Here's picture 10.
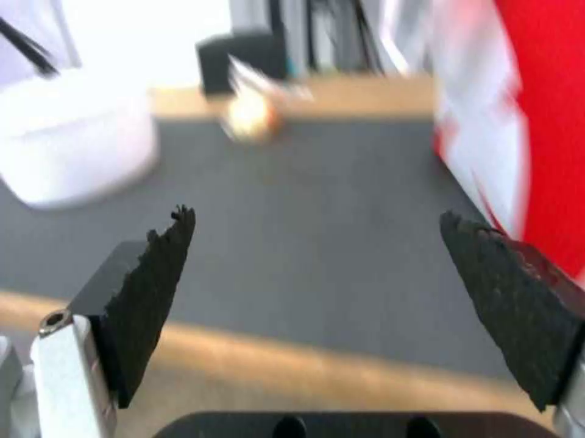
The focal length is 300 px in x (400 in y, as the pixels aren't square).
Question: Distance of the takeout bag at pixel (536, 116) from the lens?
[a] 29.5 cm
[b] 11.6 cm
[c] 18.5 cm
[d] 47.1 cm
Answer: c

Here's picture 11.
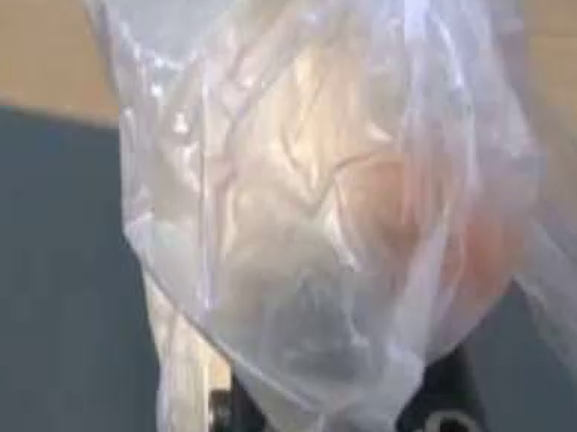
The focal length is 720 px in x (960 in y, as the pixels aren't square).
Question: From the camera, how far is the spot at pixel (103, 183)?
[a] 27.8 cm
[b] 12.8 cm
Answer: a

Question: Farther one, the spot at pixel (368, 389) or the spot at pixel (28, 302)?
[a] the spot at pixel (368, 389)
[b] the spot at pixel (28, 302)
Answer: b

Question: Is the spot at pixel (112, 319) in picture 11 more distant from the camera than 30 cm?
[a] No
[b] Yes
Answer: a

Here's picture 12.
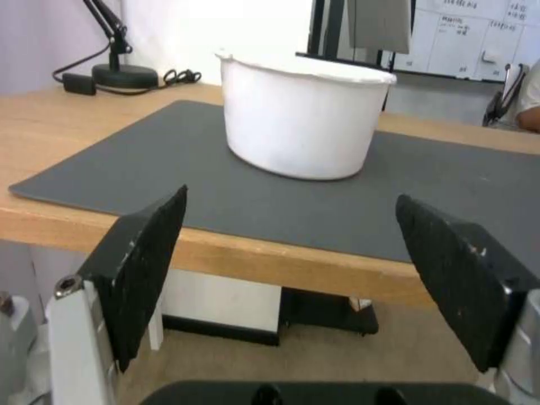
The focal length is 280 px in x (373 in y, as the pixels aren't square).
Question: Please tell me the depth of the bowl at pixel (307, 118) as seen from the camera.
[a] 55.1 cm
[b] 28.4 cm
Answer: b

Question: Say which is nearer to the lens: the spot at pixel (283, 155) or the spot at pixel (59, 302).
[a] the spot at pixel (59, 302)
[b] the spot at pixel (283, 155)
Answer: a

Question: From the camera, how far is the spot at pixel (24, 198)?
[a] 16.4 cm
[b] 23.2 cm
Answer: b

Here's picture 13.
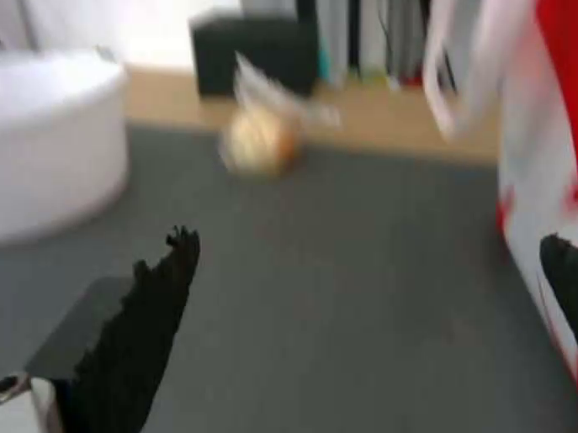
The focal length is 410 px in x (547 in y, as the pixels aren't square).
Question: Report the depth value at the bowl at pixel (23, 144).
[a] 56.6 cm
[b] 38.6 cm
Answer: b

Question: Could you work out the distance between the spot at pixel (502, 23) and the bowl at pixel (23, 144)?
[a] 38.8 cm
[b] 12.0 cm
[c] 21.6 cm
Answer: a

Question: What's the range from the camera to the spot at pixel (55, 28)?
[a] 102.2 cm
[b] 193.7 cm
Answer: a

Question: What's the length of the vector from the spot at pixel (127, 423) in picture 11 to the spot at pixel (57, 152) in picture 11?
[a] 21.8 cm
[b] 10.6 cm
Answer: b

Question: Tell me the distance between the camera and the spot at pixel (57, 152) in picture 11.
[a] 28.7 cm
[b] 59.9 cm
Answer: a

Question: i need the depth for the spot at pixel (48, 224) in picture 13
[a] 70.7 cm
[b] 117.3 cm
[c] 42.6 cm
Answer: c

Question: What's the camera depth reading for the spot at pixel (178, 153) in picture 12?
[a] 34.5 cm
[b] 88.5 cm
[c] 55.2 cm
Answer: a

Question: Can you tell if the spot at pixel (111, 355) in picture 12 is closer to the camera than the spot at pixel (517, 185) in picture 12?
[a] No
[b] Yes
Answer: b

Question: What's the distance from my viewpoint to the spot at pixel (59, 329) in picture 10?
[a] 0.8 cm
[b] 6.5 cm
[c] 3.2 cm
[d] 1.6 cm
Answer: b

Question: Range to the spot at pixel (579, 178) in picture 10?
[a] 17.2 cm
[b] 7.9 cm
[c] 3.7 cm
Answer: a

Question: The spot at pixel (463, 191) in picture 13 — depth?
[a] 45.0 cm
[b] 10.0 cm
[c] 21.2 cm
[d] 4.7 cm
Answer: a

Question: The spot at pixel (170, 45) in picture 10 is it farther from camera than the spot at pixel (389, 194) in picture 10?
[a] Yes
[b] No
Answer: a

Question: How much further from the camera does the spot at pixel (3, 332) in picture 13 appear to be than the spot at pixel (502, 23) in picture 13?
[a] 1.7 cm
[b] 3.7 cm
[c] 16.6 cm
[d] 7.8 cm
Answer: c

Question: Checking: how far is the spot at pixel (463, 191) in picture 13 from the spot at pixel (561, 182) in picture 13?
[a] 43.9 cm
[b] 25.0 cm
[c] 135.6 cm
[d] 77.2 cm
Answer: b

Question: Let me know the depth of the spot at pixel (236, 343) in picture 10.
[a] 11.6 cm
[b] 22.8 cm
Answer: b

